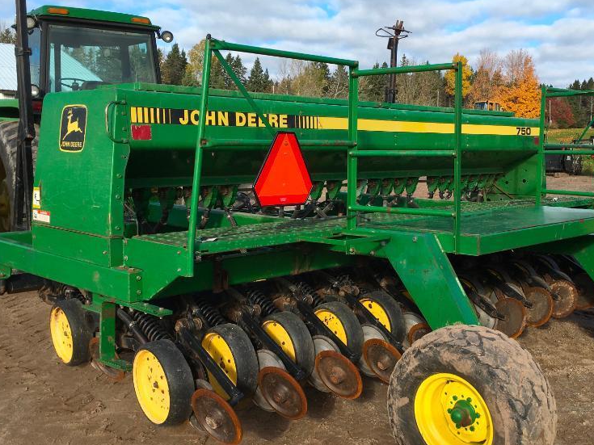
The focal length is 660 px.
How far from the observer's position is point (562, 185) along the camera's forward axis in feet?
56.6

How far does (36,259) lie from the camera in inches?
148

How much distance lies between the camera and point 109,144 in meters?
3.23

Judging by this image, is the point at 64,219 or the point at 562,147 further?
the point at 562,147

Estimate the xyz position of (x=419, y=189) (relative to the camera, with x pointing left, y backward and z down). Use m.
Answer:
(-2.24, -11.83, -0.61)

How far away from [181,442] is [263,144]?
1.50 metres

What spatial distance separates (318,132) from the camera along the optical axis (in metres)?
4.10

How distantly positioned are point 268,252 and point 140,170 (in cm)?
82

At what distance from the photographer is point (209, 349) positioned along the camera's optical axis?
3331mm

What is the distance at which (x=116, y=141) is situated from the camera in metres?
3.20

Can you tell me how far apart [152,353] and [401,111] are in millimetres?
2330

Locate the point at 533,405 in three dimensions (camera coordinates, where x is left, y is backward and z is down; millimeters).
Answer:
(-884, -2400, 683)

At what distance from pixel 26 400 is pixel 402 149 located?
277cm

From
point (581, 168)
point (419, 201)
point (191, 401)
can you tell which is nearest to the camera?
point (191, 401)

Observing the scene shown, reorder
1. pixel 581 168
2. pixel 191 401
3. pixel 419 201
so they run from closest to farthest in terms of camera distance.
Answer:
pixel 191 401
pixel 419 201
pixel 581 168

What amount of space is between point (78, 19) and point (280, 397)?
13.0 ft

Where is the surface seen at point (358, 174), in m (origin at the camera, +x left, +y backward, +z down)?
(-0.42, -4.46, -0.33)

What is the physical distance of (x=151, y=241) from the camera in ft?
10.2

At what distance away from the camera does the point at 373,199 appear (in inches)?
186

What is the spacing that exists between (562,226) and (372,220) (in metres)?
1.07

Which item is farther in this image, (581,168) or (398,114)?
(581,168)

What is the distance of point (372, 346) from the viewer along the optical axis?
338 centimetres

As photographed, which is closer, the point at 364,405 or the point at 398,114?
the point at 364,405
